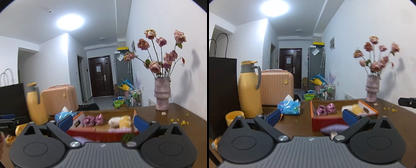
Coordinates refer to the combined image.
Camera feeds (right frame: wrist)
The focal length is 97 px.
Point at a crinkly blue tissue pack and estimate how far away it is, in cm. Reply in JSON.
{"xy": [289, 108], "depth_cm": 52.4}
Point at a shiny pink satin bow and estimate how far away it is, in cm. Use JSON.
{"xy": [326, 110], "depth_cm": 54.1}
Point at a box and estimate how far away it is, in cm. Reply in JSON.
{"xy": [326, 124], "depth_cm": 37.3}
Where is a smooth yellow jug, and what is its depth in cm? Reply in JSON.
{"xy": [248, 92], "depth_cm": 41.9}
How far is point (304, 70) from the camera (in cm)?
490.4
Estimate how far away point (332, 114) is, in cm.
54.1
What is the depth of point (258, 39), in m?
2.360
